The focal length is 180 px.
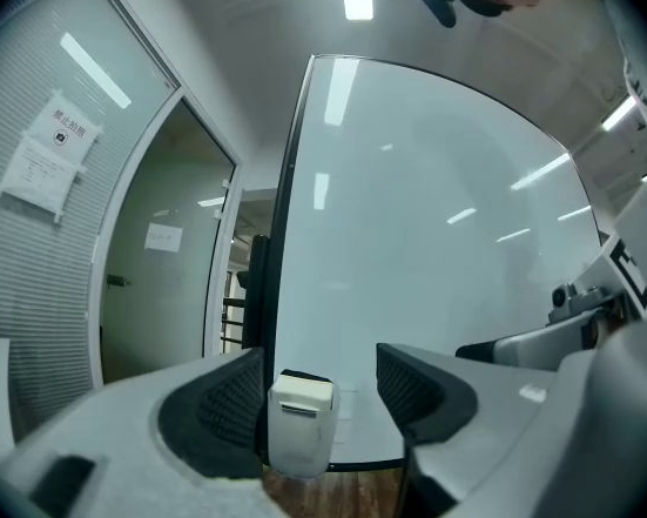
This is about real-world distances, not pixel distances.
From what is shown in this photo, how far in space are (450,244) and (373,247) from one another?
119mm

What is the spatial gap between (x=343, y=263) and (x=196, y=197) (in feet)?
5.123

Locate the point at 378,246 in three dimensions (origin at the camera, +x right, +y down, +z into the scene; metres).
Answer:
(0.072, -0.017, 0.227)

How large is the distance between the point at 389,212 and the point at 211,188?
5.456 feet

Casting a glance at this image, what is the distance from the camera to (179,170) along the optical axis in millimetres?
1022

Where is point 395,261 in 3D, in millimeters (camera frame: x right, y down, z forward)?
(94, 3, 223)

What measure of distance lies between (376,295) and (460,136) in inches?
14.69

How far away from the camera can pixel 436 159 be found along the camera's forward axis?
257 millimetres

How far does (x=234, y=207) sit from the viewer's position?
1569mm

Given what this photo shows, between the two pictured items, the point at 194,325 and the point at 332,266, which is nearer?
the point at 332,266

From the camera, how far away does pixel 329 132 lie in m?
0.265

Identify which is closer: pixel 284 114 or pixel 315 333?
pixel 315 333

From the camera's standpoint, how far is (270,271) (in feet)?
0.697

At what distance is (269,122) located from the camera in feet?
5.220

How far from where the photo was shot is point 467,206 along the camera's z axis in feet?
0.790

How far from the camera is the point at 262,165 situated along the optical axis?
68.11 inches

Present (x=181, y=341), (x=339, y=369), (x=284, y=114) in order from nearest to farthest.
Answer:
(x=339, y=369), (x=181, y=341), (x=284, y=114)
